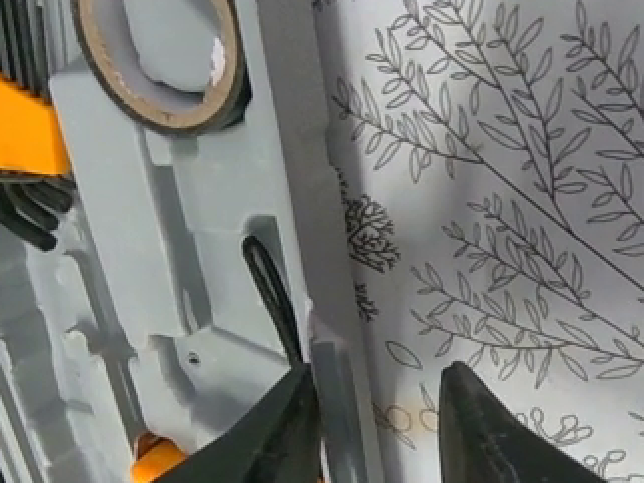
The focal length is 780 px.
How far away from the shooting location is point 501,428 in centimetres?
10.2

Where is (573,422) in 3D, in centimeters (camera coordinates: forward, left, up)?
(15.2, -5.1, -3.6)

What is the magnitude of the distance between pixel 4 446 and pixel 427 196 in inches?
6.62

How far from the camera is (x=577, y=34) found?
0.413ft

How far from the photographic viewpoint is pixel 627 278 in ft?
0.44

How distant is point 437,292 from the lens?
0.16 metres

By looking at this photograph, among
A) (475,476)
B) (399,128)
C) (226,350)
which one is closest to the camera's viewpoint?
(475,476)

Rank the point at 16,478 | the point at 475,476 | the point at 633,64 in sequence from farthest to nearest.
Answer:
the point at 16,478 > the point at 633,64 > the point at 475,476

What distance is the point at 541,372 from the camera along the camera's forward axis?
153mm

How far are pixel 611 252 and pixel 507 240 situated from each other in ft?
0.07

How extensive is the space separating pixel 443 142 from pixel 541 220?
0.02m

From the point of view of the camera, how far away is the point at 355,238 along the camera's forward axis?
6.57 inches

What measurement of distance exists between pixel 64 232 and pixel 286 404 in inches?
4.39

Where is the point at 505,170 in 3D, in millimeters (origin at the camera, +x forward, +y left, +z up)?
(141, -34, 13)

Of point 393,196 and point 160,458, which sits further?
point 160,458

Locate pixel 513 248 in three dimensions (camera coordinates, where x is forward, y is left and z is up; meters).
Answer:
(0.146, -0.036, -0.001)

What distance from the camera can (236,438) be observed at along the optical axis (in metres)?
0.10

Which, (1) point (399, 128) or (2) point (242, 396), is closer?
(1) point (399, 128)

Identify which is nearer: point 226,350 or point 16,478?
point 226,350

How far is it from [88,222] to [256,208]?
5.5cm

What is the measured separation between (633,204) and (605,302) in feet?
0.07

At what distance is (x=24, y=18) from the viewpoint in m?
0.18

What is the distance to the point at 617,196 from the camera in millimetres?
131
